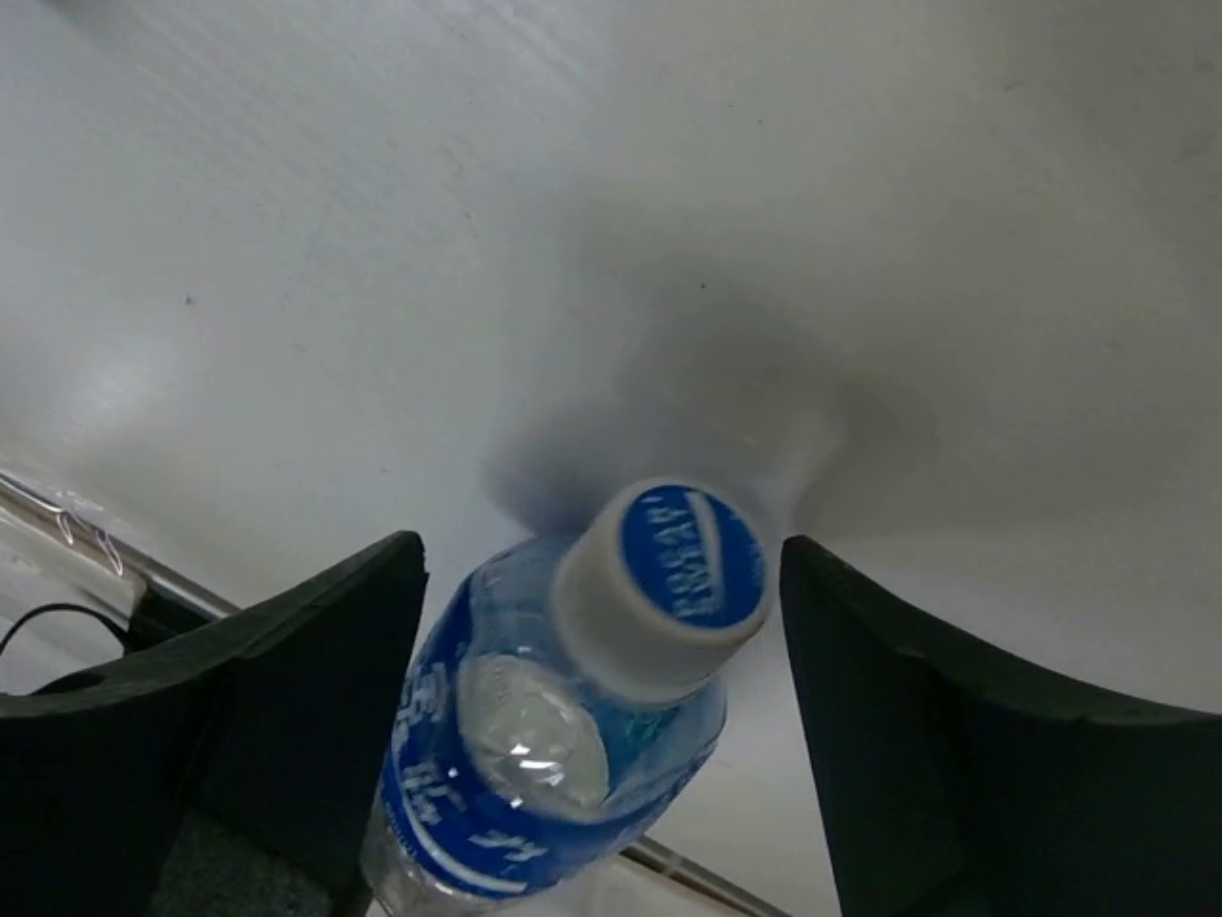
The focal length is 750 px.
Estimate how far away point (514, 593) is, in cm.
13.1
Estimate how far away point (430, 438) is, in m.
0.164
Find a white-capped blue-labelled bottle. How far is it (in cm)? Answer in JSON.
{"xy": [562, 705], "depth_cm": 11.9}
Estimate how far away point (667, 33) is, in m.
0.093
